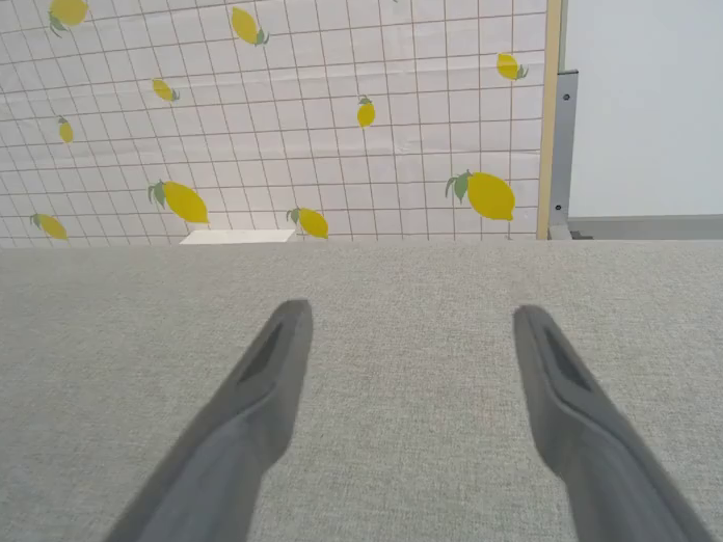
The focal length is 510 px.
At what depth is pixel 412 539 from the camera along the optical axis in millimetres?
181

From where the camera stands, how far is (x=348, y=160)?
0.91 metres

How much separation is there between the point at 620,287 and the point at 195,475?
0.30 m

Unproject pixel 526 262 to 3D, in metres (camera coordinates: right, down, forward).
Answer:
(0.114, -0.006, 0.349)

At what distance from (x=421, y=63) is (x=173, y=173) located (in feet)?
1.71

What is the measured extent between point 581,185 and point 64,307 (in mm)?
924

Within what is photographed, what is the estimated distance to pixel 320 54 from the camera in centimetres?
82.8

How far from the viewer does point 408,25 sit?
773 mm

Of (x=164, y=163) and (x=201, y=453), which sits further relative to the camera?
(x=164, y=163)

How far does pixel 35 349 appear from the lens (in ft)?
1.07

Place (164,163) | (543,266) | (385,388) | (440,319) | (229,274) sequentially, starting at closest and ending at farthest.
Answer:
(385,388), (440,319), (543,266), (229,274), (164,163)

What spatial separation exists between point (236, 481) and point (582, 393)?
5.5 cm

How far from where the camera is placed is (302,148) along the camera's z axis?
0.92 m

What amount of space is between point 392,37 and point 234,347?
25.44 inches

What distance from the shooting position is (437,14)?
2.478 ft

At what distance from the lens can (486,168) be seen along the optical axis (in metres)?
0.85

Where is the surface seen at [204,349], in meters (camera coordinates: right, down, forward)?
(-0.090, 0.045, 0.301)

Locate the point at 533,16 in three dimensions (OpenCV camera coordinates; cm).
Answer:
(24.9, -37.1, 72.5)

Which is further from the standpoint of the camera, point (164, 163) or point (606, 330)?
point (164, 163)

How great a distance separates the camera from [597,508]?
0.07 m

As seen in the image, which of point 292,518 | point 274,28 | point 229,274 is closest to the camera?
point 292,518

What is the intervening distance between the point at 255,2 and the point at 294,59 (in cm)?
10.2

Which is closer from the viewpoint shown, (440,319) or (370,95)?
(440,319)
